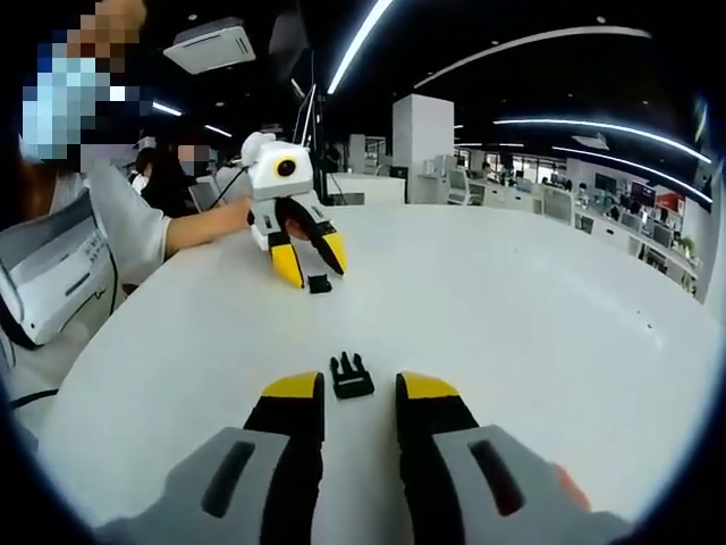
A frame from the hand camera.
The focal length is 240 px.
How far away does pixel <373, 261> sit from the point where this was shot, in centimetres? 29.6 cm.
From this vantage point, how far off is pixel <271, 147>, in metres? 0.240 m.
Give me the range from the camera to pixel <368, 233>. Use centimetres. 41.7 cm.
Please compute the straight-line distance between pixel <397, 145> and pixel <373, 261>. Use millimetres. 5317 mm.
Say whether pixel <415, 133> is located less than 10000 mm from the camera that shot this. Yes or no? Yes.
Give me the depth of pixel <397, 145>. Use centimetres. 476.3 cm.
